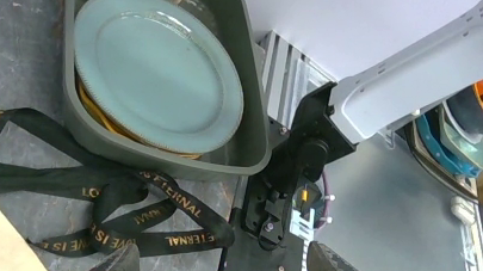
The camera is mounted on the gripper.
### lateral delta fingertips to the teal plate at (155, 71)
No need to be exact.
82 mm left.

### Is the teal plate at (155, 71) still farther away than 520 mm along the line the tool tip is pointing? True or false?
False.

